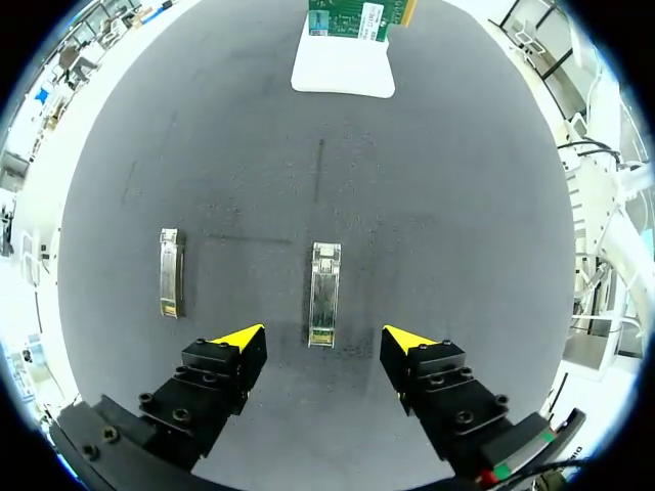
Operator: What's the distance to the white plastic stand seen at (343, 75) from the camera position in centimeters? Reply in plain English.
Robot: 12.9 centimeters from the camera.
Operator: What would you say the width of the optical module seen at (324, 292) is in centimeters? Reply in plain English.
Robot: My estimate is 1.5 centimeters.
